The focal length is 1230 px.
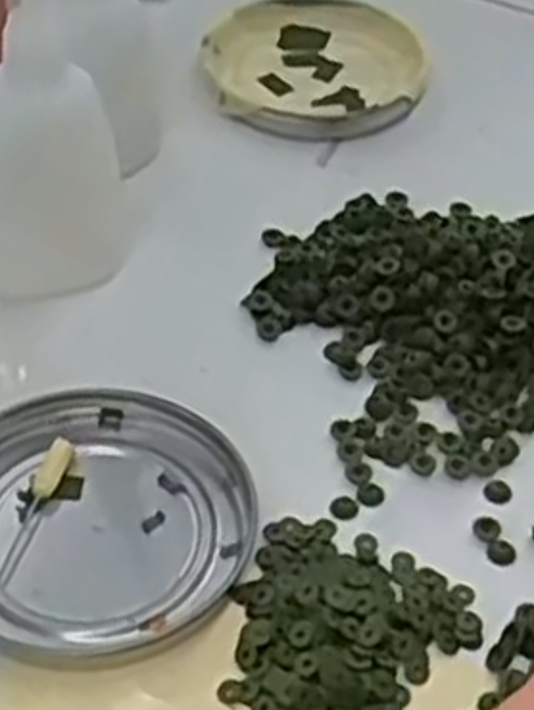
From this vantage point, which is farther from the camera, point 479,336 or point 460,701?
point 479,336

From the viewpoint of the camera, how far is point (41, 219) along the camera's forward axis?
1.160 ft

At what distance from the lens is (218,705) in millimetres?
274

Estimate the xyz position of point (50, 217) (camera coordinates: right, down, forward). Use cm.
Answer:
(-6.1, -3.9, 35.4)

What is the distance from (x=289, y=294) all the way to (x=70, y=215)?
6.7 cm

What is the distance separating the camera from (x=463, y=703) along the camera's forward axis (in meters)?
0.275

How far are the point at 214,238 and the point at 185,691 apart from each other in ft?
0.542

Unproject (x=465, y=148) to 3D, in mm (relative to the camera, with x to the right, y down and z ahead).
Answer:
(71, -73, 440)

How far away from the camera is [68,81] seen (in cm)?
34.0

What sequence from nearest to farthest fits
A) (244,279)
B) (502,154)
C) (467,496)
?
(467,496)
(244,279)
(502,154)

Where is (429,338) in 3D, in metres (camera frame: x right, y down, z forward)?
(0.046, -0.004, 0.349)

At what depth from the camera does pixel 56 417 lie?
32.9cm

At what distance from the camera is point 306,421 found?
335mm

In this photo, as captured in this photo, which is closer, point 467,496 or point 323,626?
point 323,626

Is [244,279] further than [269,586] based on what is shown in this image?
Yes

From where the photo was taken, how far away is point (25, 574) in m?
0.298

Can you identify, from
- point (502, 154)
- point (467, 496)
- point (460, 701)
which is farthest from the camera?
point (502, 154)

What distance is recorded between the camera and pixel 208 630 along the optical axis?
0.288m

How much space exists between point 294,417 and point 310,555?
0.048 m

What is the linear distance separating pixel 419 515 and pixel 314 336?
0.070 metres

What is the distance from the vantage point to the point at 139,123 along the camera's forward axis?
15.88 inches

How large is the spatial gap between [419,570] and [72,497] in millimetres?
90

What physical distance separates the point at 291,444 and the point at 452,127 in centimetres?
17.1
